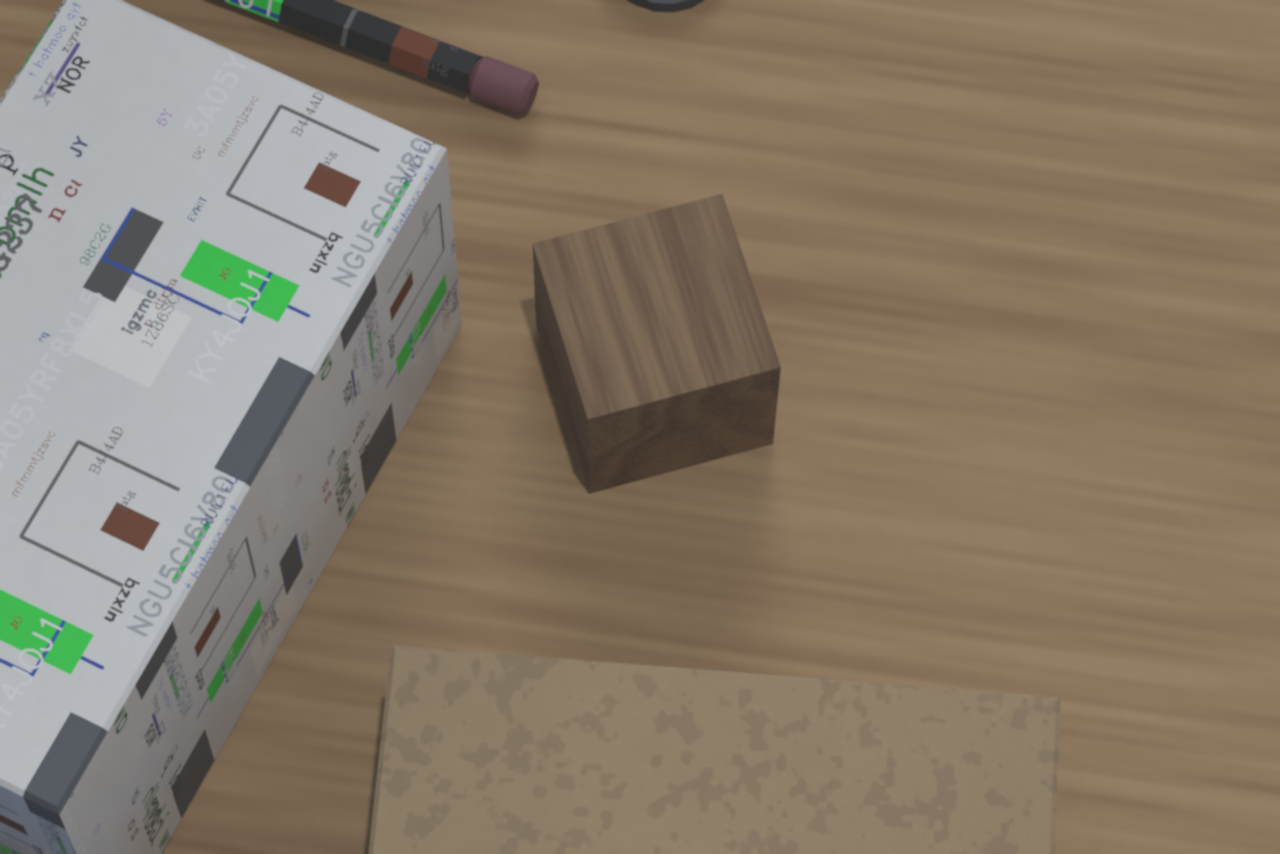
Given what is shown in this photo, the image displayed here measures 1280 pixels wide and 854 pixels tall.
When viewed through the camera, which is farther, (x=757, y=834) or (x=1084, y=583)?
(x=1084, y=583)

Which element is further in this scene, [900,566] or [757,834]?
[900,566]

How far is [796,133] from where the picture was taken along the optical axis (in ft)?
2.292

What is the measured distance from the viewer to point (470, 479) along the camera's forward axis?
67.2 cm

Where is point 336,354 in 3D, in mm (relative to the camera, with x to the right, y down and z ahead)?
(-47, -11, 611)

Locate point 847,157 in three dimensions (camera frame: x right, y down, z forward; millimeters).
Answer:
(37, -48, 697)

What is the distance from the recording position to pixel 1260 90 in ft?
2.305

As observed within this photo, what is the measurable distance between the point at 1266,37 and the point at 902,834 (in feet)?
0.589

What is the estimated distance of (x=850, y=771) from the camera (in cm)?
61.6

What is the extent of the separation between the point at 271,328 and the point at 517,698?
71 mm

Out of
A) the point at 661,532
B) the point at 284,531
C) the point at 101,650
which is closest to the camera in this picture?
the point at 101,650

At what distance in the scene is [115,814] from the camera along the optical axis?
1.990 ft

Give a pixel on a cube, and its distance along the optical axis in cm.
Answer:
[656, 343], 64.6 cm

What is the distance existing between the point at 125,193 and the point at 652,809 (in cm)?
12.8

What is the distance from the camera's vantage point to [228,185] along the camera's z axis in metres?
0.616

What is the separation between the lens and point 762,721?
2.031ft

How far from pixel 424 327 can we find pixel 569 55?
73 millimetres

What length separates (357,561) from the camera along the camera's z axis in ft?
2.186
